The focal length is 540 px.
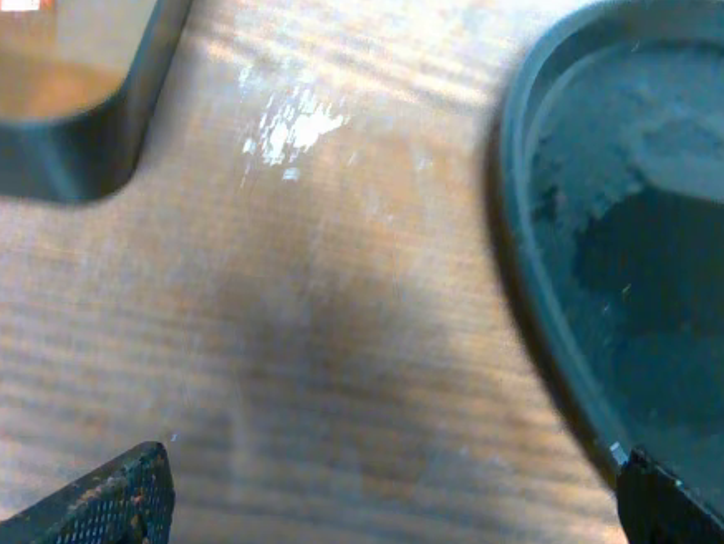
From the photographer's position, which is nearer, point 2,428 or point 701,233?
point 2,428

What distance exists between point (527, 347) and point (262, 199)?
104 millimetres

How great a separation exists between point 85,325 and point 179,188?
0.183 feet

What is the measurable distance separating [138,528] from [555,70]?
245 millimetres

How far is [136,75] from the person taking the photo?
0.533 ft

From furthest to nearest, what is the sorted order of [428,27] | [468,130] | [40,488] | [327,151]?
[428,27] > [468,130] > [327,151] > [40,488]

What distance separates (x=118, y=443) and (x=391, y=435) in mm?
72

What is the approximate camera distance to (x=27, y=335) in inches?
5.97

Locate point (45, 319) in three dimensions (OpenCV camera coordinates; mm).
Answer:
(-88, 13, 155)

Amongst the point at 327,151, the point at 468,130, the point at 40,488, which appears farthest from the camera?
the point at 468,130

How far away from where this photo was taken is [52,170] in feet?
0.51

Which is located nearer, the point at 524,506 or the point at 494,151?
the point at 524,506

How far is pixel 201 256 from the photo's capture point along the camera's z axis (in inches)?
6.87

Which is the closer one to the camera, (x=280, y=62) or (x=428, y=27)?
(x=280, y=62)

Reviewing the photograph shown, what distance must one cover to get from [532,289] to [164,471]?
122 millimetres

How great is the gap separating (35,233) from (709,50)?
346 mm

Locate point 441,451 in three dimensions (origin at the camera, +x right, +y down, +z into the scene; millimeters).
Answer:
(23, 52, 154)

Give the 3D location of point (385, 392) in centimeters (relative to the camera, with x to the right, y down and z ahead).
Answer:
(0.7, 3.6, 16.1)

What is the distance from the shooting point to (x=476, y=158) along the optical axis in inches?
8.75

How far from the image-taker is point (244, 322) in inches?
6.49

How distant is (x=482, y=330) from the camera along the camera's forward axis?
0.18 m

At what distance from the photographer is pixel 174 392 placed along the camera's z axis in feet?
0.49

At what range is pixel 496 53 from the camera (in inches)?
10.41
